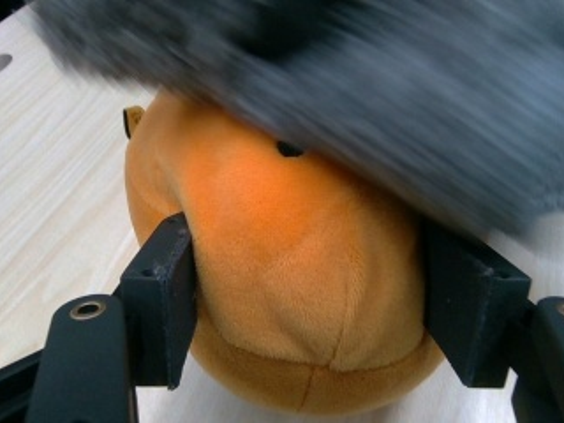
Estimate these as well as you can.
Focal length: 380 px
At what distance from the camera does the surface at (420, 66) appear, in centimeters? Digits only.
8
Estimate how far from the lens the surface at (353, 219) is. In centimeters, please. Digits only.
8
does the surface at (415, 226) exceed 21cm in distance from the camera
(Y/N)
N
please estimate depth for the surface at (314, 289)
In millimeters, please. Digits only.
74
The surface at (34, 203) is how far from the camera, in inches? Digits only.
10
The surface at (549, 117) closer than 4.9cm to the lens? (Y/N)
N
